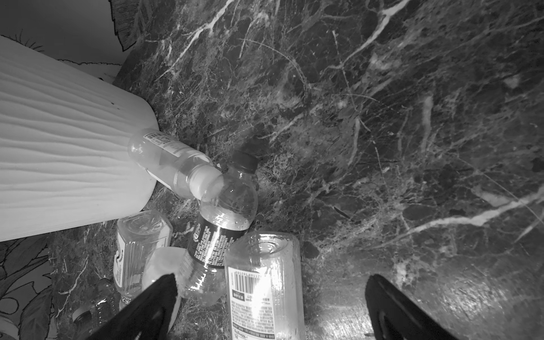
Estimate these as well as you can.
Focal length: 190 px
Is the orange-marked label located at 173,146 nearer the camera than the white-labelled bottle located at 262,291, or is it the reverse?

The white-labelled bottle.

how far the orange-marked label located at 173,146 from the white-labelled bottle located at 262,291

19.0 cm.

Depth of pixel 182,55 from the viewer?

30.8 cm.

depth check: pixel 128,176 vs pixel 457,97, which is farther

Pixel 128,176.

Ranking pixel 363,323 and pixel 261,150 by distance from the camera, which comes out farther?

Pixel 261,150.

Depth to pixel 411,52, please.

16.0 cm.

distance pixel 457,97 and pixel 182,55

35.0 cm.

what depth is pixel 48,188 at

21.8 cm.

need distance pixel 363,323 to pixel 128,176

34.3 cm.

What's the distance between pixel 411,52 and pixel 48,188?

39.3 cm.

